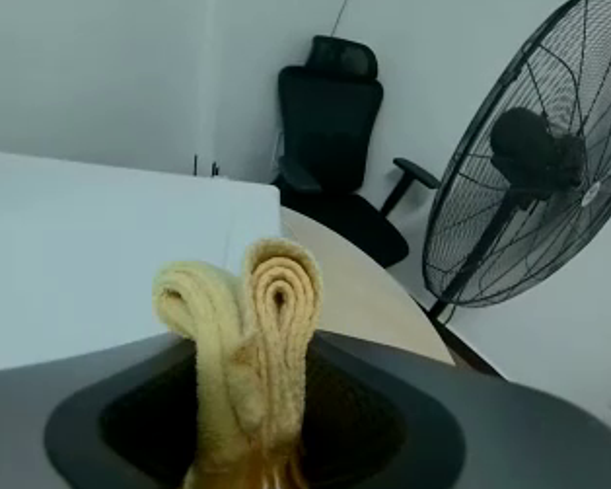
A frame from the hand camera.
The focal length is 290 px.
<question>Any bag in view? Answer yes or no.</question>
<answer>no</answer>
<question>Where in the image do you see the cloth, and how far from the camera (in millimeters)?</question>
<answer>(x=246, y=314), 86 mm</answer>
